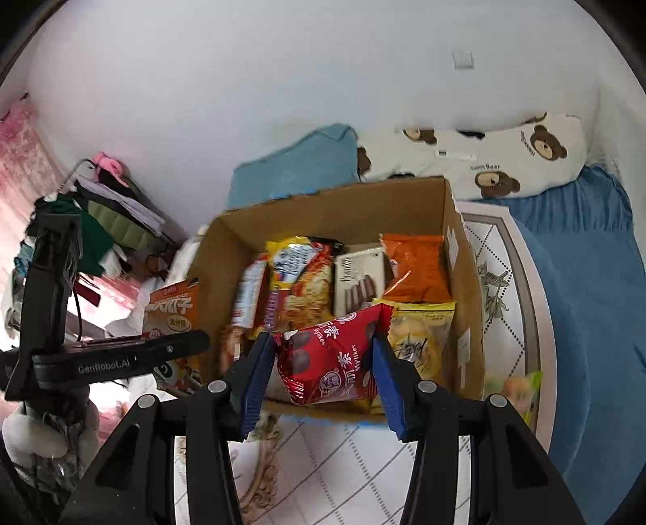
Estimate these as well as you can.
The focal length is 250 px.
I'm trying to figure out how much farther back the bear-print pillow near column 505, row 158 is than the red chocolate packet near column 331, row 360. Any idea? Give it in mm. Answer in a sentence. -> With the red chocolate packet near column 331, row 360 set to zero depth, the bear-print pillow near column 505, row 158 sits at 476 mm.
Would the point at column 170, row 227 be more than 3000 mm from the camera in this shot? -> Nope.
I want to know how far the point at column 282, row 257 is from the camera. Give it in mm. Answer in a sentence. -> The depth of the point at column 282, row 257 is 336 mm.
The point at column 426, row 169 is how far from the camera? Give it in mm. Answer in a sentence. -> The distance from the camera to the point at column 426, row 169 is 722 mm.
